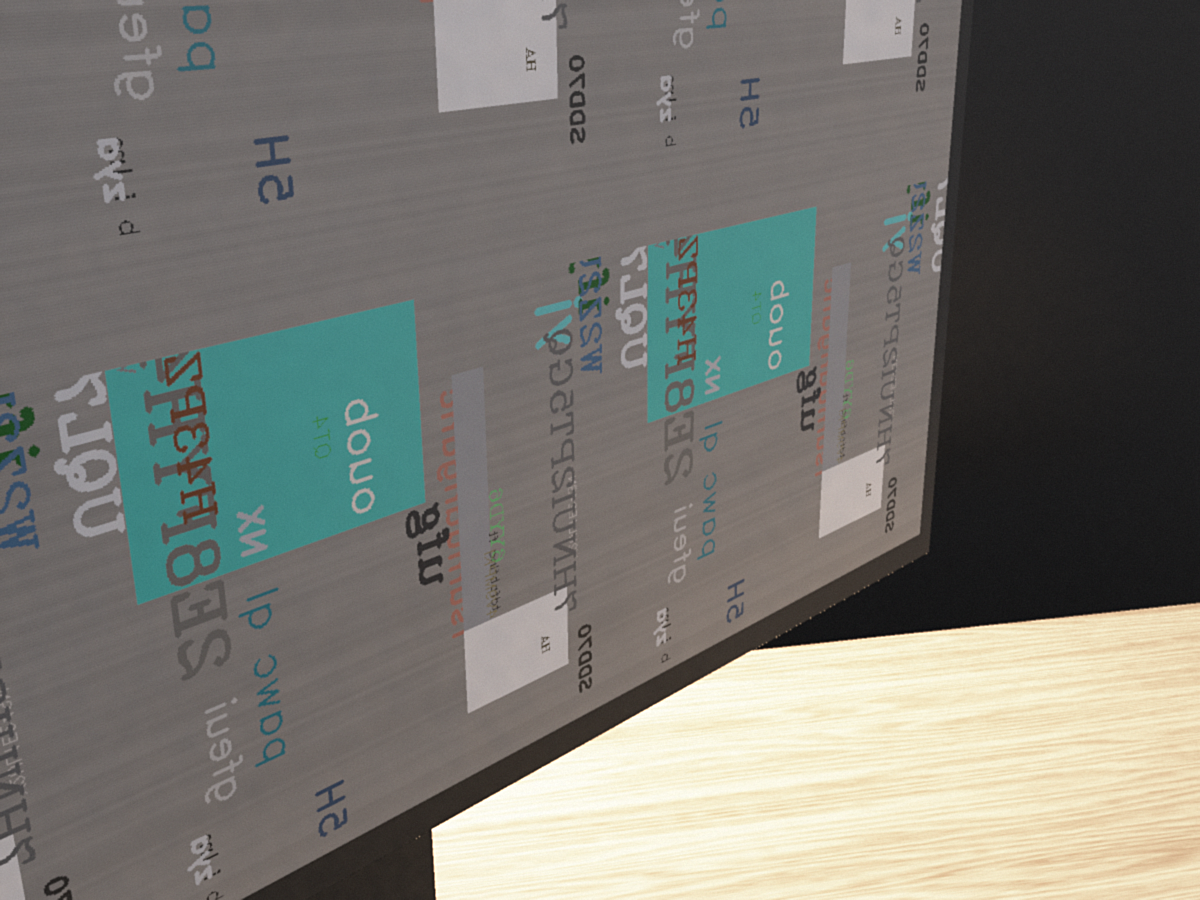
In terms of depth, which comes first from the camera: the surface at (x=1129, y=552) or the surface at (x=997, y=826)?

surface at (x=997, y=826)

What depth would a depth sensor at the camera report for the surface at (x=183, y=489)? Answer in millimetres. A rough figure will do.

308

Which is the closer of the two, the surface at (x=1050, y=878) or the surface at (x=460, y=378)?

surface at (x=460, y=378)

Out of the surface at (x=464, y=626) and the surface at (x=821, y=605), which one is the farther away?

surface at (x=821, y=605)

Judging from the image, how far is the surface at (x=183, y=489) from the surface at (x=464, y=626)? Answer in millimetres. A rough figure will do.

101

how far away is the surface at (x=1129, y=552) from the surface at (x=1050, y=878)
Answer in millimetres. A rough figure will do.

551

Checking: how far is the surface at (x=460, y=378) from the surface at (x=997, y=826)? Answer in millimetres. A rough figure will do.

380

